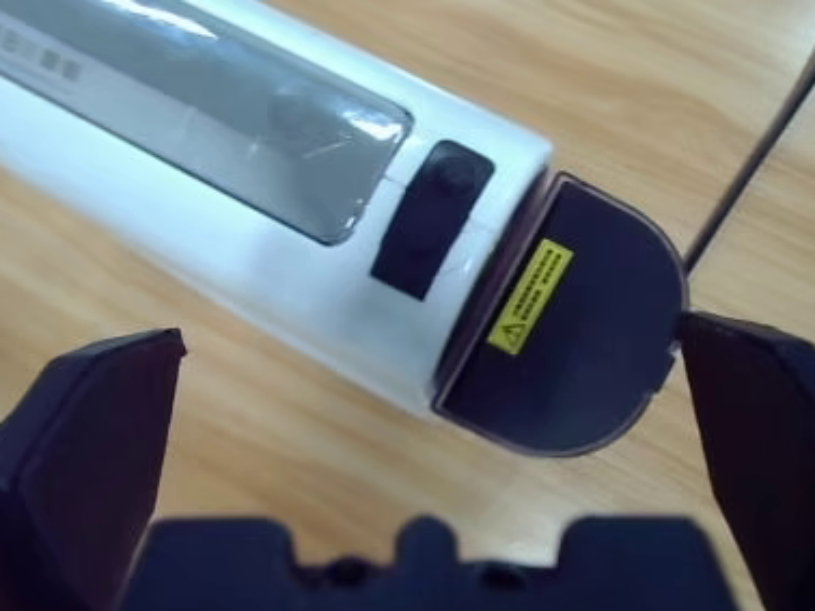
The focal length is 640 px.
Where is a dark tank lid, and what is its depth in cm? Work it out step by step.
Location: (563, 333)
Edge pixels: (516, 449), (646, 216)
Size in pixels = sqrt((646 - 516)**2 + (449 - 216)**2) = 267 px
True size ~ 10.1 cm
Depth = focal length * true size / size in pixels = 640 * 10.1 / 267 = 24.2 cm
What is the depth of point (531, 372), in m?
0.240
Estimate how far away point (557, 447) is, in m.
0.238
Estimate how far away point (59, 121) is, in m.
0.216
